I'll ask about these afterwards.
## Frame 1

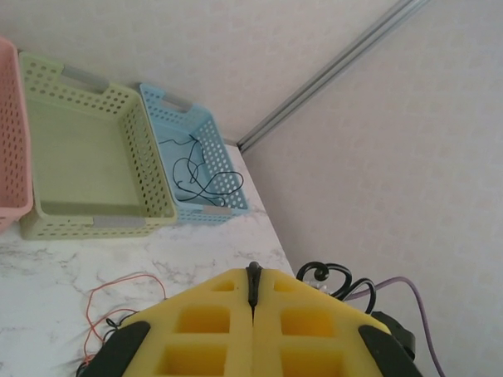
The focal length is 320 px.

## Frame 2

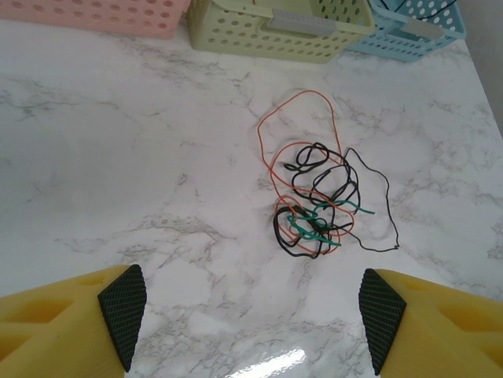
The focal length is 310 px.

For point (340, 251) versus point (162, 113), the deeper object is point (340, 251).
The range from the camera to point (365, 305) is 9.2 centimetres.
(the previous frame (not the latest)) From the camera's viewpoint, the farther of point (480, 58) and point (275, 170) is point (275, 170).
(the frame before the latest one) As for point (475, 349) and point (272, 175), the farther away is point (272, 175).
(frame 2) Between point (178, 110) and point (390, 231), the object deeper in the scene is point (390, 231).
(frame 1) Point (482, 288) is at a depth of 65.9 centimetres.
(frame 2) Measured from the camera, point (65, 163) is 25.8 centimetres away.
